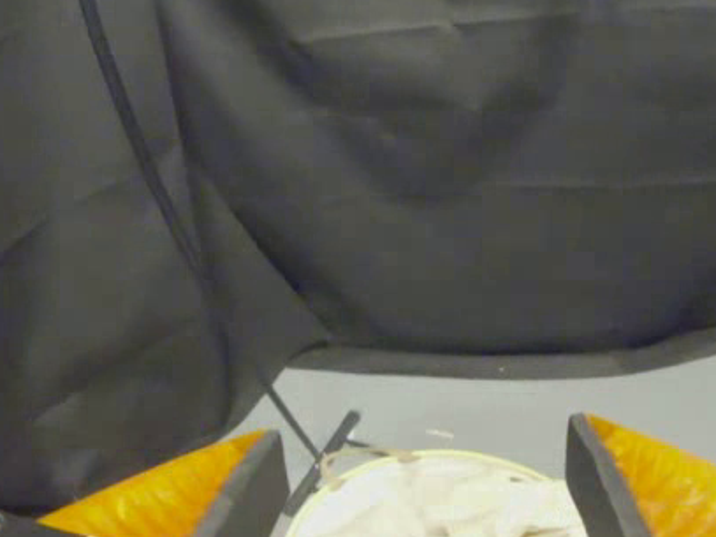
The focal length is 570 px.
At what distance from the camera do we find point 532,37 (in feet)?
2.899

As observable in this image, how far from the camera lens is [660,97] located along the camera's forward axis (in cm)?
89.3

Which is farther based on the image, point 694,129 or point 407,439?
point 407,439

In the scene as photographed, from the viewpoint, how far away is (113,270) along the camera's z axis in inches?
45.03

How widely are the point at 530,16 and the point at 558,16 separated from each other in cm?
5.2

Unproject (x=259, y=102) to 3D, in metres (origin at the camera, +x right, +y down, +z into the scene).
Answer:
(-0.213, -0.384, 1.115)

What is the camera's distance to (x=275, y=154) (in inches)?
46.92

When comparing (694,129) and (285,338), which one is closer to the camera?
(694,129)

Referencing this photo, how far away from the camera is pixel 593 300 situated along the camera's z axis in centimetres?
123.7

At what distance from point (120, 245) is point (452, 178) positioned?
730mm

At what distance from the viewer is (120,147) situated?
3.626 ft

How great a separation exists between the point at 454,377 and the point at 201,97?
956 mm

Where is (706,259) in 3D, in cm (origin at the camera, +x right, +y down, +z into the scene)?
(78.5, 1.1, 110.7)

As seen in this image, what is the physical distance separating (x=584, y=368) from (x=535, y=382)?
128mm

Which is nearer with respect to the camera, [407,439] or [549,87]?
[549,87]

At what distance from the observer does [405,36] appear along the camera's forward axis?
3.096 ft

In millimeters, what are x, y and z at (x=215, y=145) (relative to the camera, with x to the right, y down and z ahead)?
(-330, -305, 1221)

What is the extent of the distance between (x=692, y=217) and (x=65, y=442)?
1.468m

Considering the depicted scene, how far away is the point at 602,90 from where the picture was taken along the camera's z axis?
3.002 feet

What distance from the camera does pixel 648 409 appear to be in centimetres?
111.2

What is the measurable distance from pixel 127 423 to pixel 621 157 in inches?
49.70
